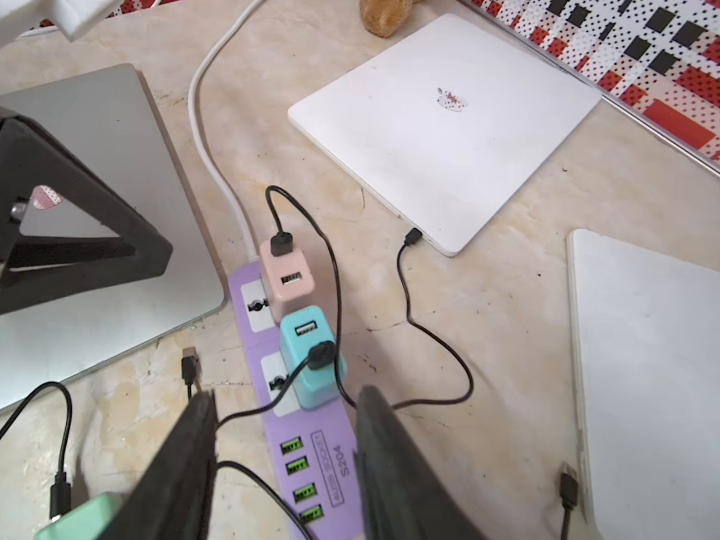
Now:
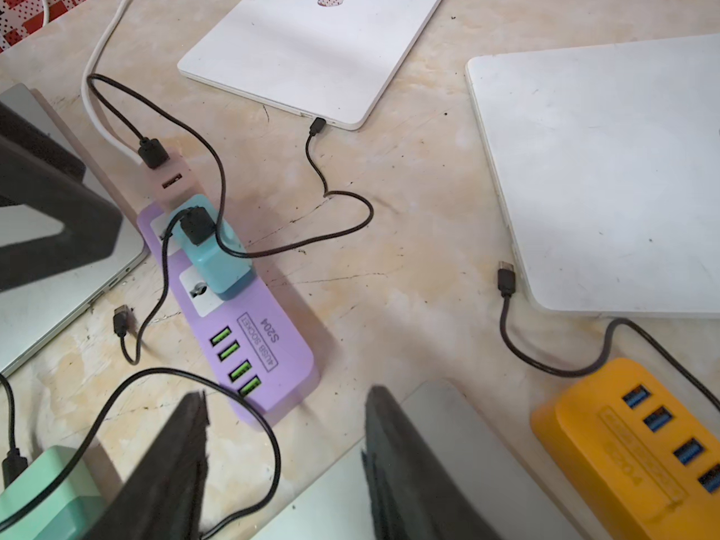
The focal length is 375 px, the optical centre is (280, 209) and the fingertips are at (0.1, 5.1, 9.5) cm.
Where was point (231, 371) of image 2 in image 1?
[296, 489]
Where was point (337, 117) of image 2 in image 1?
[436, 237]
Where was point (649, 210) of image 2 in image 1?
out of view
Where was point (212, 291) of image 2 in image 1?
[296, 398]
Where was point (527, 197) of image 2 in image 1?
[608, 410]
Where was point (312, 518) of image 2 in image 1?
out of view
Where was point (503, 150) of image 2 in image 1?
[593, 345]
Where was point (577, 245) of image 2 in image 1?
[650, 487]
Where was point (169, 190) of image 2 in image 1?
[288, 287]
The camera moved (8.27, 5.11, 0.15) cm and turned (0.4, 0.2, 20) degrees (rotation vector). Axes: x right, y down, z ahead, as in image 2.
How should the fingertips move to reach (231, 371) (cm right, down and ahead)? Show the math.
In image 1: (296, 489)
Lens distortion: small
Corrected for the turn = (296, 489) rotated by (-0.4, -0.2, -20) degrees = (390, 471)
Shift in x = 390 - 231 = 159 px
Pixels from centre = 390 - 280 = 110 px
Depth = (focal length * move right - pixels from centre * move ahead) / shift = (375 * 8.27 - 110 * 0.15) / 159 = (3101.25 - 16.5) / 159 = 3084.75 / 159 = 19.4 cm
Right of the camera ~ -2.6 cm
Down from the camera ~ 7.8 cm
Offset = (right, down, depth) - fingertips = (-2.6, 7.8, 19.4) - (0.1, 5.1, 9.5) = (-2.7, 2.7, 9.9) cm
Between the fingers? no
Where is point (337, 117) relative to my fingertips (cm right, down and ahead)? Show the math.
In image 1: (436, 237)
Lens distortion: small
Corrected for the turn = (436, 237) rotated by (-0.4, -0.2, -20) degrees = (435, 185)
Shift in x = 435 - 337 = 98 px
Pixels from centre = 435 - 280 = 155 px
Depth = (focal length * move right - pixels from centre * move ahead) / shift = (375 * 8.27 - 155 * 0.15) / 98 = (3101.25 - 23.25) / 98 = 3078 / 98 = 31.4 cm
Right of the camera ~ 4.8 cm
Down from the camera ~ -7.2 cm
Offset = (right, down, depth) - fingertips = (4.8, -7.2, 31.4) - (0.1, 5.1, 9.5) = (4.7, -12.3, 21.9) cm
Between the fingers? no
